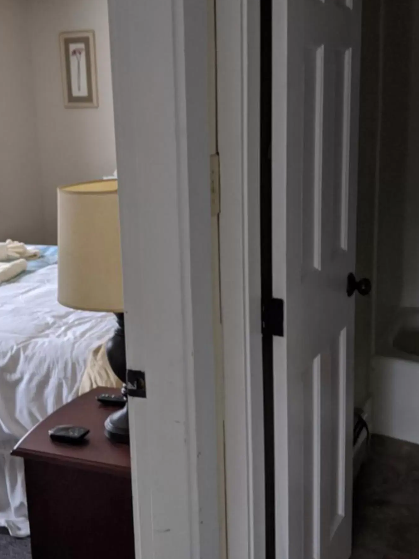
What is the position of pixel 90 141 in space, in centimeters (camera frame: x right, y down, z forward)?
(-89, -103, 564)

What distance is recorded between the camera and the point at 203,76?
145 cm

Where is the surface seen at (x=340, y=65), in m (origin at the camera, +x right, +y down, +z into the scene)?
(0.34, -0.56, 1.97)

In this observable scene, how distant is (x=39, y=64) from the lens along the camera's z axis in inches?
223

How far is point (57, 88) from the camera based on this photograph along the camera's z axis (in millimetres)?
5652

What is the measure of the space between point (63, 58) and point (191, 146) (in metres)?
4.49

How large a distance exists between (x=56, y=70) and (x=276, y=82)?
4.37 metres

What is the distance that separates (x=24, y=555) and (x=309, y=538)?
1.06 metres

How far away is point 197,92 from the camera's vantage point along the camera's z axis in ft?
4.67

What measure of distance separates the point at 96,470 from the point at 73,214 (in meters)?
0.63

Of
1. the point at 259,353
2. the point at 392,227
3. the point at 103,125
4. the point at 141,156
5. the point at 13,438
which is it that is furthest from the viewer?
the point at 103,125

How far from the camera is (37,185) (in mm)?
5833

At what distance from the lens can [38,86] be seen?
5.72m

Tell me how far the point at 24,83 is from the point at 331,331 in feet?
14.0

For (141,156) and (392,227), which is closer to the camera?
(141,156)

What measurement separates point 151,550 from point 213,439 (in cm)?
27

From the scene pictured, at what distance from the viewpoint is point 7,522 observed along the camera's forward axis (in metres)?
2.72

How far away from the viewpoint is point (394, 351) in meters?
3.29

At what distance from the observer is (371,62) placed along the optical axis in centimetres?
288

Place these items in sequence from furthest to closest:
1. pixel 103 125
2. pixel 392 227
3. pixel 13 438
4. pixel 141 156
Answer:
pixel 103 125
pixel 392 227
pixel 13 438
pixel 141 156

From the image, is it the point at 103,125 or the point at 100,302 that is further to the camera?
the point at 103,125

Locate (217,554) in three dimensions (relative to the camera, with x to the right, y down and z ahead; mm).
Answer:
(18, 610, 1702)

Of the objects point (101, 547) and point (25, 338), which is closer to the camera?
point (101, 547)
